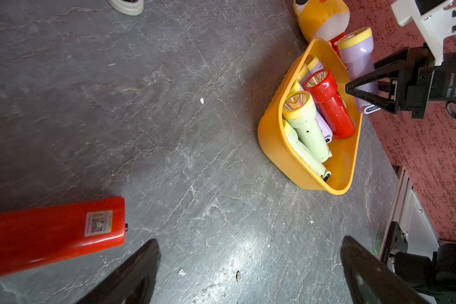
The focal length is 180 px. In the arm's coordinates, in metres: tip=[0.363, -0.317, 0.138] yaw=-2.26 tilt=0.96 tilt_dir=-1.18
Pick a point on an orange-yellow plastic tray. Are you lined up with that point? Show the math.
Orange-yellow plastic tray: pixel (276, 147)
Going straight down, the gripper lands at: (185, 229)
Offset right in the image ≈ 0.097 m
Offset up in the image ≈ 0.090 m
Image right, in the arm's axes = (cos(yaw), sin(yaw)) = (cos(-2.26), sin(-2.26)) = (-0.636, -0.772)
Image up, in the arm's axes = (-sin(yaw), cos(yaw)) = (0.772, -0.636)
Move = offset right * image right + offset up * image up = 0.097 * (-0.636, -0.772) + 0.090 * (0.772, -0.636) = (0.008, -0.132) m
New position = tip + move = (0.363, -0.317) + (0.008, -0.132) = (0.371, -0.449) m
Distance to move = sqrt(0.008^2 + (-0.132)^2) = 0.132 m
Lined up (within 0.02 m)? 0.132 >= 0.02, so no
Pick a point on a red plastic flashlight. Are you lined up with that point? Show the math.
Red plastic flashlight: pixel (321, 84)
Going straight down, the gripper lands at: (185, 229)
Offset right in the image ≈ 0.161 m
Offset up in the image ≈ 0.186 m
Image right, in the arm's axes = (cos(yaw), sin(yaw)) = (cos(-2.26), sin(-2.26)) = (-0.636, -0.772)
Image up, in the arm's axes = (-sin(yaw), cos(yaw)) = (0.772, -0.636)
Move = offset right * image right + offset up * image up = 0.161 * (-0.636, -0.772) + 0.186 * (0.772, -0.636) = (0.041, -0.243) m
New position = tip + move = (0.363, -0.317) + (0.041, -0.243) = (0.404, -0.560) m
Distance to move = sqrt(0.041^2 + (-0.243)^2) = 0.246 m
Lined up (within 0.02 m)? 0.246 >= 0.02, so no
